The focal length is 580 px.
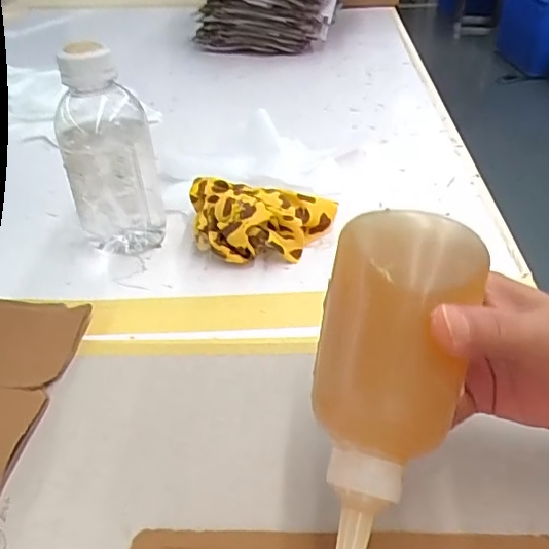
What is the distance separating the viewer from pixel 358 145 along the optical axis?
0.63m

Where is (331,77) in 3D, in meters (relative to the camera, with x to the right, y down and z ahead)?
(0.080, -0.276, 0.808)

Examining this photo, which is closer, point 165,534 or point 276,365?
point 165,534

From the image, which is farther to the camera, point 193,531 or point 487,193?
point 487,193

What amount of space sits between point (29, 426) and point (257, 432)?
0.13 metres

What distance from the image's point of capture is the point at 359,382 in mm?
228

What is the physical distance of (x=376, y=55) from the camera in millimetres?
924

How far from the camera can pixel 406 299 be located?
0.22 m

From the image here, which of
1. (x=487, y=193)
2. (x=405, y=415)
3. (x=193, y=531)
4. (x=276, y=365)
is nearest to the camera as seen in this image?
(x=405, y=415)

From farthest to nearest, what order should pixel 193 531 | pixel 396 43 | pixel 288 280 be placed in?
1. pixel 396 43
2. pixel 288 280
3. pixel 193 531

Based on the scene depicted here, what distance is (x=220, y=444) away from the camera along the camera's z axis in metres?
0.31

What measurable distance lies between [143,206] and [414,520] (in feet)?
1.00

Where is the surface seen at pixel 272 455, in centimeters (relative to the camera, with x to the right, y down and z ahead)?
(-0.1, 9.5, 30.3)

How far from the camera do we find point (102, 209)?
1.470 feet

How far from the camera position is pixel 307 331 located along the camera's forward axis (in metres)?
0.38

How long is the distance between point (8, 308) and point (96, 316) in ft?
0.21

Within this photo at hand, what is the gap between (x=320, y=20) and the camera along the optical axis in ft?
3.05

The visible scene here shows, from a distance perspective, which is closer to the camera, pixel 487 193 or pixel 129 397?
pixel 129 397

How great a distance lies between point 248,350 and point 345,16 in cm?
99.7

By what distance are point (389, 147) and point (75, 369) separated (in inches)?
16.13

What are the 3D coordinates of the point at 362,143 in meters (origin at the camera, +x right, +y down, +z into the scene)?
(0.096, -0.144, 0.632)

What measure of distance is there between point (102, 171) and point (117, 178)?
0.042ft

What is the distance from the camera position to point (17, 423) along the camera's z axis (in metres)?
0.33
